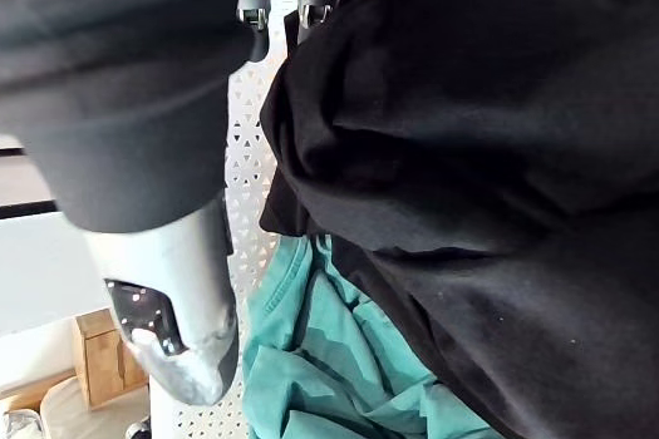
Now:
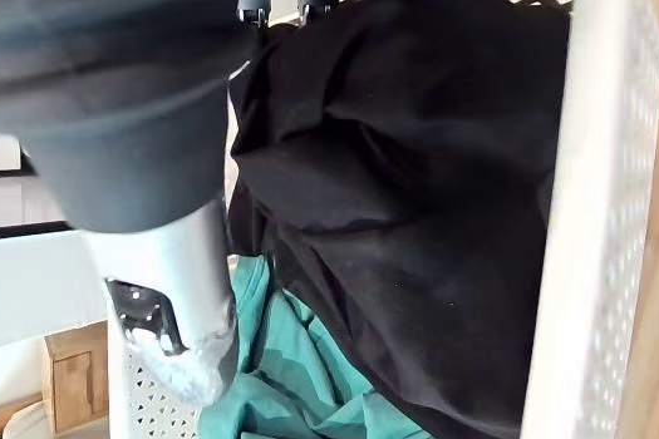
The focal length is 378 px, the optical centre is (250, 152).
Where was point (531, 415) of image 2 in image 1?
out of view
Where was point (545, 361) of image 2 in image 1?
out of view
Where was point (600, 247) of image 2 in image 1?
out of view
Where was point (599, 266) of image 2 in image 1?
out of view
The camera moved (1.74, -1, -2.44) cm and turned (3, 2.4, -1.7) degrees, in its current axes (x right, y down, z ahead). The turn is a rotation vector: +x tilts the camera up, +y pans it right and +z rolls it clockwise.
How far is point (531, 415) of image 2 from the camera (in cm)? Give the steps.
Same point in image 1: out of view, so can't triangulate
Estimated depth ≈ 7.4 cm
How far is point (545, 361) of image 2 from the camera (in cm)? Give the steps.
Same point in image 1: out of view, so can't triangulate
Estimated depth ≈ 7.0 cm
